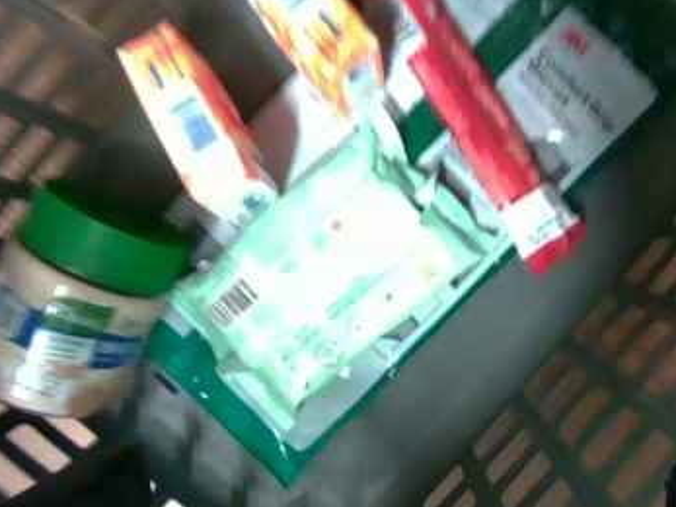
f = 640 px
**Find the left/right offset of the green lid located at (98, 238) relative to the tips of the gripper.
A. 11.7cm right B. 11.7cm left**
B.

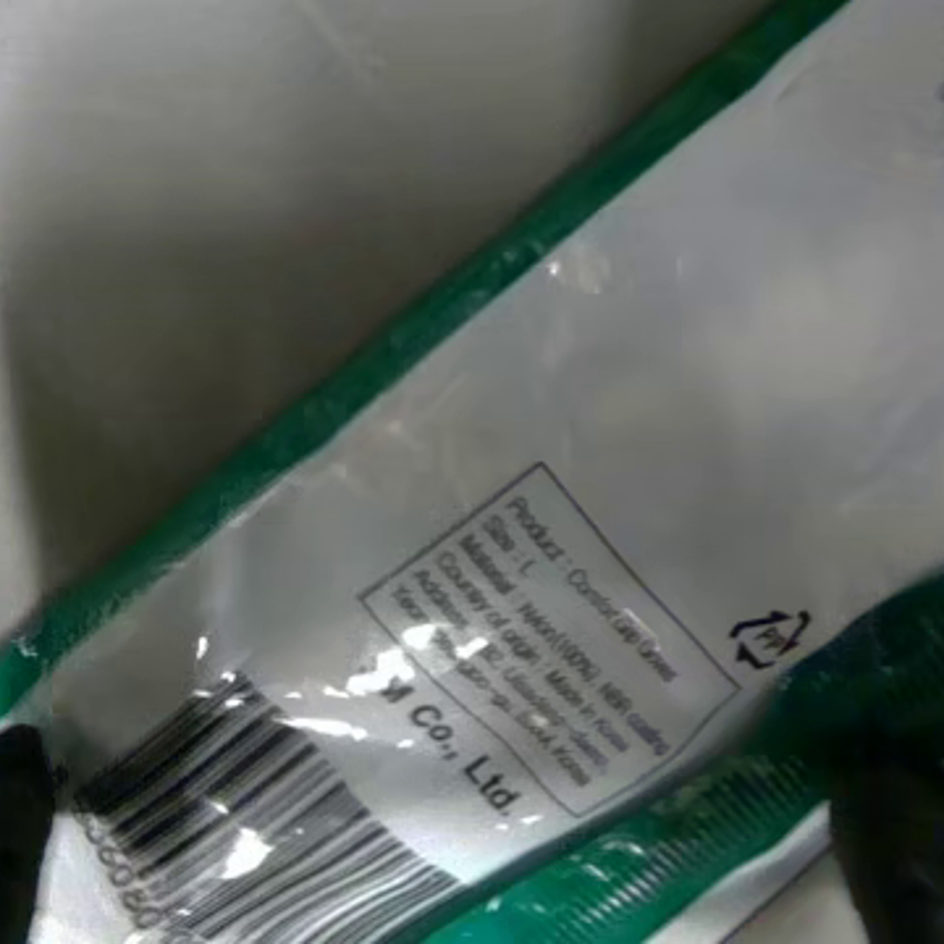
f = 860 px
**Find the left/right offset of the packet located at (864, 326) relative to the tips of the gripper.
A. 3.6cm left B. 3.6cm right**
B.

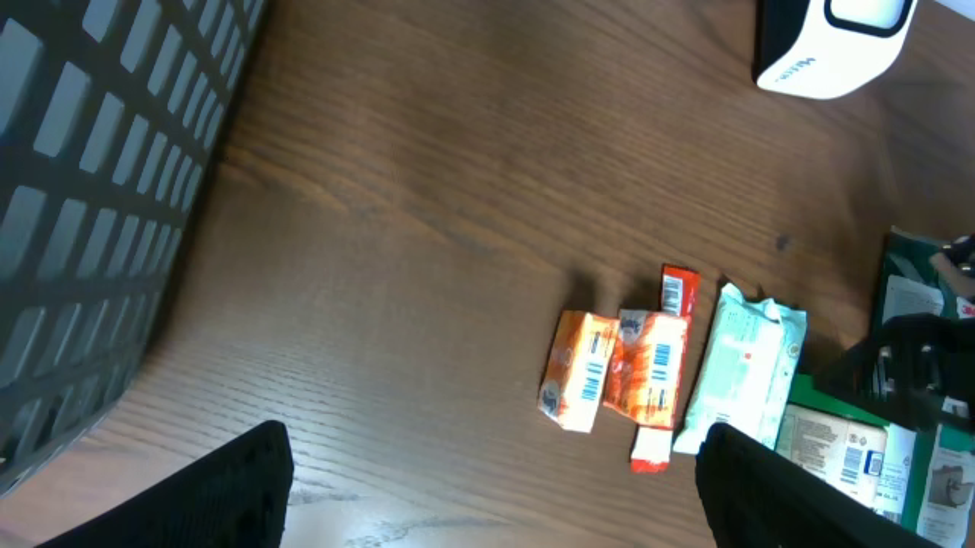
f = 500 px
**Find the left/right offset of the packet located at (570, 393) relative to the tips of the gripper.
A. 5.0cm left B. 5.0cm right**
B.

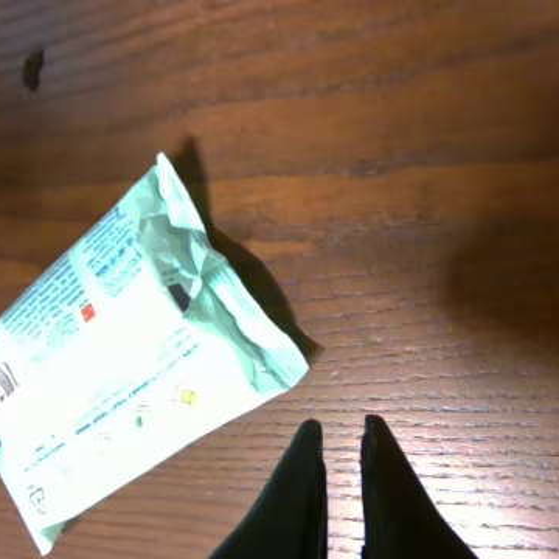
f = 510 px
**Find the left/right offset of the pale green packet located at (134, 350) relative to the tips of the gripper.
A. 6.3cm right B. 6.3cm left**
B.

